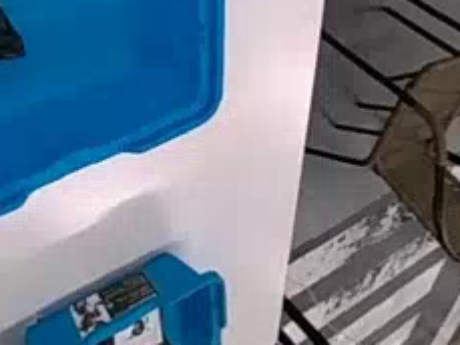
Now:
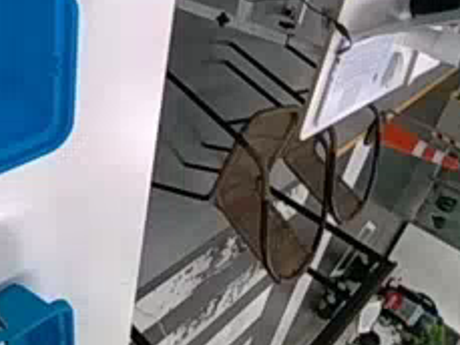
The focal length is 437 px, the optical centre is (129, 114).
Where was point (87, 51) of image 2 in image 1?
[232, 14]
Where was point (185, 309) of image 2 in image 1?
[338, 279]
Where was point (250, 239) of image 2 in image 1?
[419, 210]
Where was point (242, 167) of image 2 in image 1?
[407, 128]
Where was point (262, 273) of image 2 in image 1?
[431, 246]
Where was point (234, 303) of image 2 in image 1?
[396, 276]
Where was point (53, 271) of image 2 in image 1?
[203, 242]
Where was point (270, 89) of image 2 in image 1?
[445, 36]
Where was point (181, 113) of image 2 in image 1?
[330, 71]
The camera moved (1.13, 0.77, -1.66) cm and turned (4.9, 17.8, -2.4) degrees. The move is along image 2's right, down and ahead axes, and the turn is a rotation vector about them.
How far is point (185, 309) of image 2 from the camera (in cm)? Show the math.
Match in image 1: (338, 279)
Lens distortion: small
Without the rotation = (338, 279) rotated by (-4.9, -17.8, 2.4) degrees = (186, 312)
Disparity in y = 312 - 309 = 3 px, too small to triangulate
Estimated depth ≈ 313.3 cm
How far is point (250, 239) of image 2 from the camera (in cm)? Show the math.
Match in image 1: (419, 210)
Lens distortion: small
Without the rotation = (419, 210) rotated by (-4.9, -17.8, 2.4) degrees = (252, 243)
Disparity in y = 243 - 239 = 4 px, too small to triangulate
Estimated depth ≈ 157.2 cm
